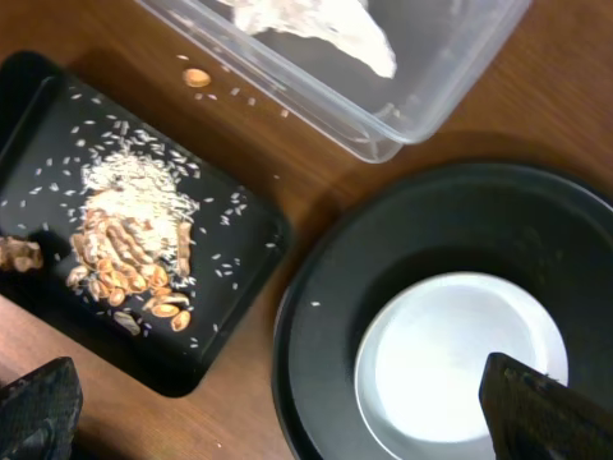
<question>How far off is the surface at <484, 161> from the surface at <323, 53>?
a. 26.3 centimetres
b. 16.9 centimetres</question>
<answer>b.</answer>
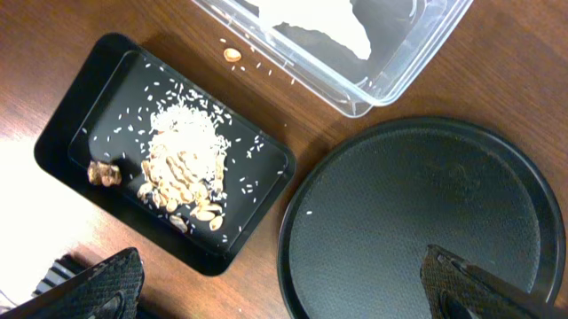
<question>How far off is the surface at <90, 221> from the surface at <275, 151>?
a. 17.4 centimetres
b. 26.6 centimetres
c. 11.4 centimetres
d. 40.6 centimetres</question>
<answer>b.</answer>
